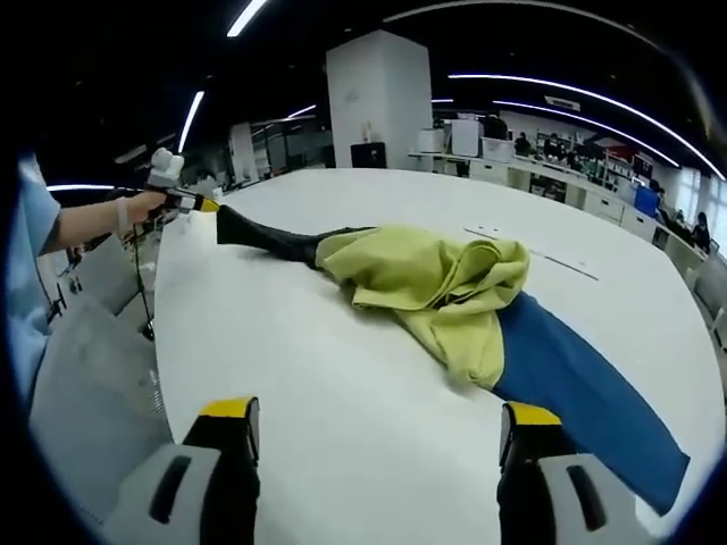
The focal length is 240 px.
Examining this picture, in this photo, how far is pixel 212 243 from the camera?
0.542m

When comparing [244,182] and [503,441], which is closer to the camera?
[503,441]

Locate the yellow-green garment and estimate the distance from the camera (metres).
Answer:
(439, 290), 0.246 metres

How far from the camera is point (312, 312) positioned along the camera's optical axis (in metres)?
0.282

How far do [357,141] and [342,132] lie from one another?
1.063ft

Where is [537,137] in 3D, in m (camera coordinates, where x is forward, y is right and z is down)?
(3.553, 3.573, -3.373)

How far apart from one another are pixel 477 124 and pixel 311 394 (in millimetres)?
2516

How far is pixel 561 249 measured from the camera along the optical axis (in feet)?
1.211

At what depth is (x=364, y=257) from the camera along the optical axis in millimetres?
266

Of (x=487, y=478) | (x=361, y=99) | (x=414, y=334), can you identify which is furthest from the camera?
(x=361, y=99)

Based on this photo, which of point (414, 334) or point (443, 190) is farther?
point (443, 190)

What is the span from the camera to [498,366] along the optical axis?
0.598 ft

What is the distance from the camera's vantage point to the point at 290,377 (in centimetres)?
21.1

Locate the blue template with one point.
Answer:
(585, 386)

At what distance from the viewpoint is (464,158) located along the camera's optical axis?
196.6 centimetres

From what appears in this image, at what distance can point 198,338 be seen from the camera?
0.844 feet

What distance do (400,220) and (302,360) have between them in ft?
1.228

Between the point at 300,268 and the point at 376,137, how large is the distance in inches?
105.90

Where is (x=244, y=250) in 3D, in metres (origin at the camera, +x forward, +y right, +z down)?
(0.465, -0.285, -0.089)
